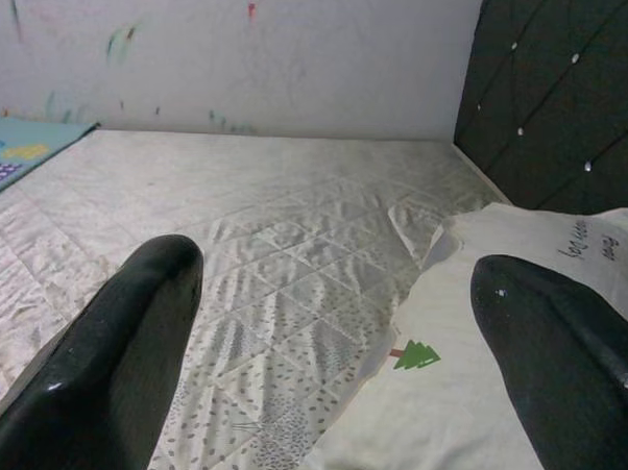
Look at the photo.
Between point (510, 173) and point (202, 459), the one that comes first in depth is point (202, 459).
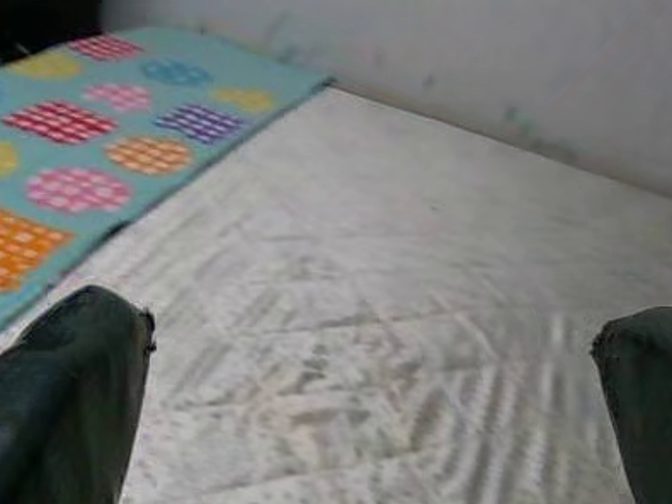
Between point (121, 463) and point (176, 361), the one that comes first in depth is point (121, 463).
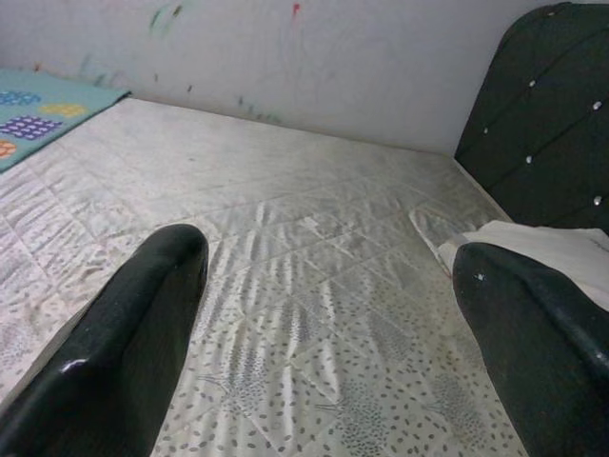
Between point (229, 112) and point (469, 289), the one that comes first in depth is point (469, 289).
